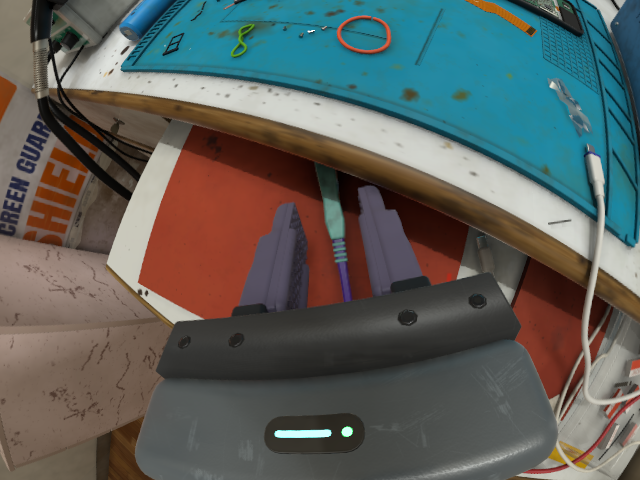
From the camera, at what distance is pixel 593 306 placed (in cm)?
12.9

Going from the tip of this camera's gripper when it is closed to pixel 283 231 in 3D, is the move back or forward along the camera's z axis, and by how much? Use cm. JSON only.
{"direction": "back", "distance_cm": 2.9}

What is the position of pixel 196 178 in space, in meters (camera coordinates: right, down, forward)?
(-0.103, -0.051, 0.207)

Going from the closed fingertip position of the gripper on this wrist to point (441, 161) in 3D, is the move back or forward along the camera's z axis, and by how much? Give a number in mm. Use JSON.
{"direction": "back", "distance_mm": 32}

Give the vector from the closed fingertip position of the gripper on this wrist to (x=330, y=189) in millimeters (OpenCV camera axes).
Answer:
(0, -20, 23)

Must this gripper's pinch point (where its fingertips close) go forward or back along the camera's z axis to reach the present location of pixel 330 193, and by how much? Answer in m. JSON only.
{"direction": "forward", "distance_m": 0.023}

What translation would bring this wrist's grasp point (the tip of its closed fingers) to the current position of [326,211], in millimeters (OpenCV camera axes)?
(-2, -5, 21)

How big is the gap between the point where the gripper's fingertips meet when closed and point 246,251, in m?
0.072

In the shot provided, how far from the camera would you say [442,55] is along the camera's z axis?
0.415ft

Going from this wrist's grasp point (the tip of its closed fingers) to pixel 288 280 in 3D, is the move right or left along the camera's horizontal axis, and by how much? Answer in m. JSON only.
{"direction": "left", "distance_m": 0.018}

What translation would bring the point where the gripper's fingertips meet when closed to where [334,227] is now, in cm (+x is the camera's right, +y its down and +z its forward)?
(0.3, 0.6, 1.9)

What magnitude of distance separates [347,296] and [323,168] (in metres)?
0.085

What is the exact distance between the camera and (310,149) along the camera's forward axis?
137 millimetres

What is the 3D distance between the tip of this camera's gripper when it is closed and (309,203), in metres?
0.037

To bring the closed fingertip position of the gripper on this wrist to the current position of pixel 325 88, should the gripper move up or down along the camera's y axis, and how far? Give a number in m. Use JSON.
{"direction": "up", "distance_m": 0.069}

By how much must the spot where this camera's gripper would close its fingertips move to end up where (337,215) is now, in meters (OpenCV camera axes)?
(0.005, -0.002, 0.019)

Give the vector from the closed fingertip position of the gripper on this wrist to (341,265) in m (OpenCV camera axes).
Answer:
(0.007, 0.029, 0.016)

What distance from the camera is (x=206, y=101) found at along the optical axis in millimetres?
154
